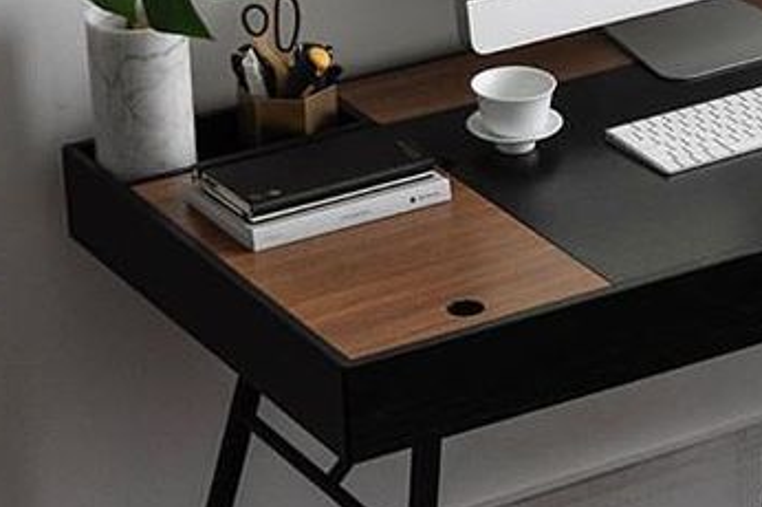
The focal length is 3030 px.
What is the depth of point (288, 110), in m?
3.137
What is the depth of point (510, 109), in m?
3.088
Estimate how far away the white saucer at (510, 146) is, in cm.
310.0
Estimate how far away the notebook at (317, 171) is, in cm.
300.0
